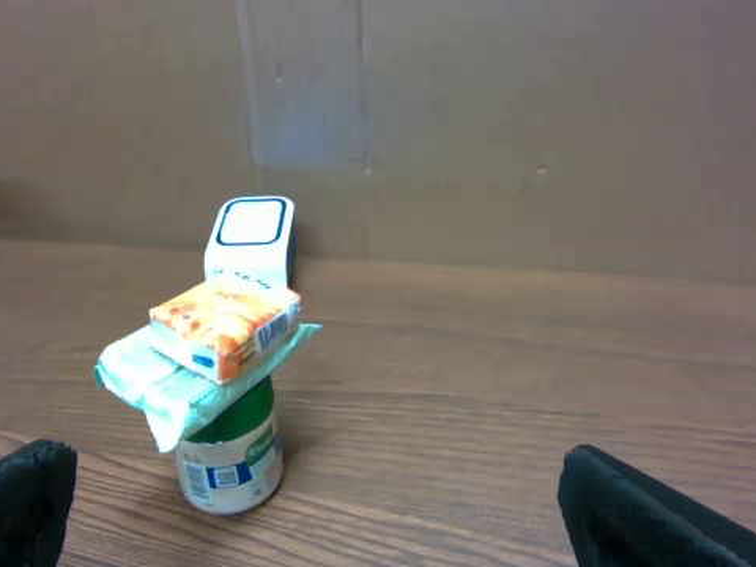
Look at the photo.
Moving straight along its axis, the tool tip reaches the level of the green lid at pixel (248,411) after 16.0 cm.
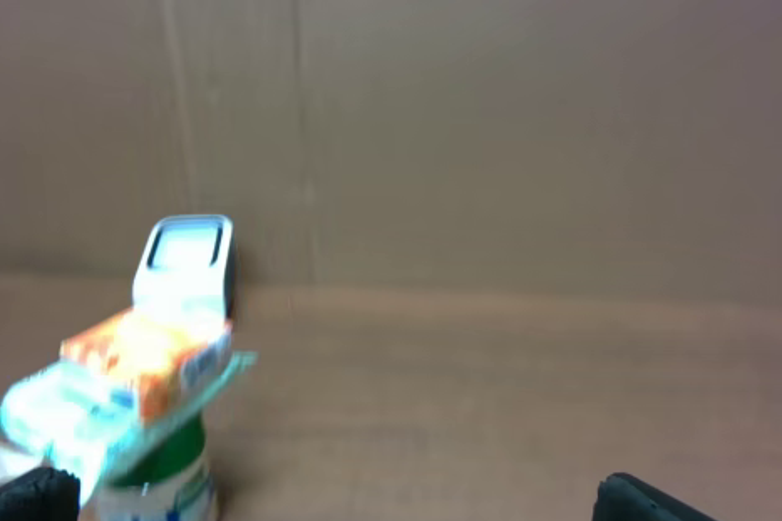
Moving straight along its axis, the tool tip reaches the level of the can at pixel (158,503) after 14.0 cm.
